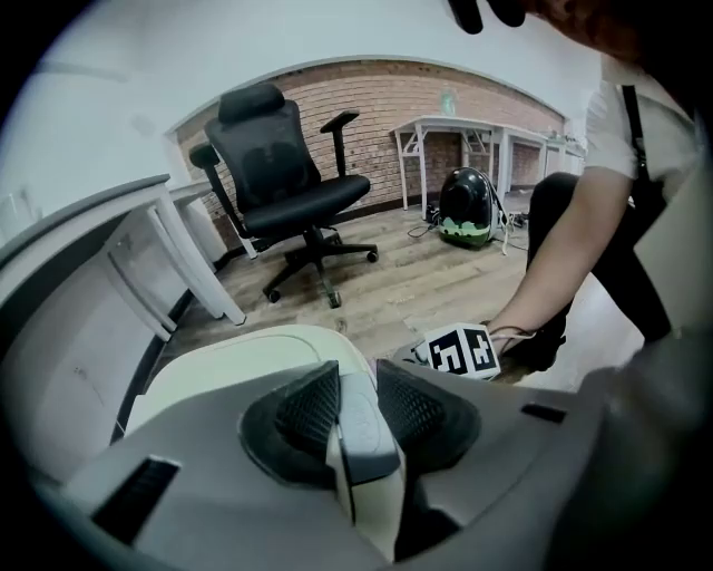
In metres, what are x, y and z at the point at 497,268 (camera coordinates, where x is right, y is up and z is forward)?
(0.700, 0.054, 0.697)

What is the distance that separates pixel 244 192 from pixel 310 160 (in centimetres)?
40.3

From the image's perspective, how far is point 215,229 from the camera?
1.368 m

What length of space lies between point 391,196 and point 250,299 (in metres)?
1.523

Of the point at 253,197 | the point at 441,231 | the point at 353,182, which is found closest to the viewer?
the point at 353,182

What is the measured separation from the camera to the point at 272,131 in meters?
0.668

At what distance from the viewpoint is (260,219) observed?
1.511 ft

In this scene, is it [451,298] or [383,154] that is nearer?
[451,298]

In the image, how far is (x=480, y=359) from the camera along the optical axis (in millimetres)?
154

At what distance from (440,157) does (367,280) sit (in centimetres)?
161.4

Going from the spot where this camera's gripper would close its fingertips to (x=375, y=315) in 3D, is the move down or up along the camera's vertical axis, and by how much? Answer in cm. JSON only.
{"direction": "down", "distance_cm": 8.8}

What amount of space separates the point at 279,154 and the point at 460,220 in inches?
40.22

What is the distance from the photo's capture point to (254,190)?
71.6 centimetres

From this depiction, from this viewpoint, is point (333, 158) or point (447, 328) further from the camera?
point (333, 158)

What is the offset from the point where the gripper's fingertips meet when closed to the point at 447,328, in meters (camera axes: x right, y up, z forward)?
(0.104, -0.008, 0.080)

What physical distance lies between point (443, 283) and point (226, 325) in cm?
112.7

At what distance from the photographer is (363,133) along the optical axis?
3.984 ft

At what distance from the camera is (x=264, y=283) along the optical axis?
101.6cm

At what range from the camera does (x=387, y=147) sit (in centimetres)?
131.8

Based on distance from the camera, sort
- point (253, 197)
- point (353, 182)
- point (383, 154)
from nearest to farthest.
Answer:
point (353, 182)
point (253, 197)
point (383, 154)

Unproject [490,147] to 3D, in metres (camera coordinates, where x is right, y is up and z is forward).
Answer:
(1.063, 1.045, 0.917)

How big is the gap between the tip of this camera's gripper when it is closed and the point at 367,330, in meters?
0.510

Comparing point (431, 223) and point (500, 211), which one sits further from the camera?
point (431, 223)

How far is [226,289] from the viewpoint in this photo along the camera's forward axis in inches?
42.58

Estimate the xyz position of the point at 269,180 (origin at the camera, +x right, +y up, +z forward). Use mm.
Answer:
(-455, 513, 743)

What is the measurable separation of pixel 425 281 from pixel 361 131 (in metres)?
1.420

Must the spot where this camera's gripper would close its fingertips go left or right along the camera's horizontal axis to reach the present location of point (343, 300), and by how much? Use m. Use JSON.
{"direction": "left", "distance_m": 0.068}
